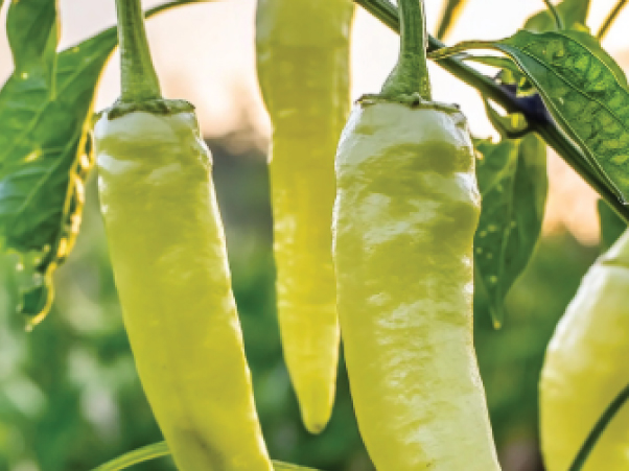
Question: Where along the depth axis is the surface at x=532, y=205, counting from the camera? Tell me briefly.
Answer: It's 18 inches away.

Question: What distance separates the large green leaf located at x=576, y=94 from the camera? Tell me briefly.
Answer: Somewhere near 13 inches.

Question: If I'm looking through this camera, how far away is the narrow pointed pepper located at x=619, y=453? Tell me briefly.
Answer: Estimated at 18 inches.

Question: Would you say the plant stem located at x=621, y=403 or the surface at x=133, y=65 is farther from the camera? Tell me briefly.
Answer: the plant stem located at x=621, y=403

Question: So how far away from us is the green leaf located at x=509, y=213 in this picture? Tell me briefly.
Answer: Looks like 18 inches.

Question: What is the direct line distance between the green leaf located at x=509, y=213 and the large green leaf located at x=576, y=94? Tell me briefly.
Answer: My estimate is 6 inches.

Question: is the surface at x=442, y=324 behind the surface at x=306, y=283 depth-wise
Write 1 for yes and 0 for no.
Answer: 0

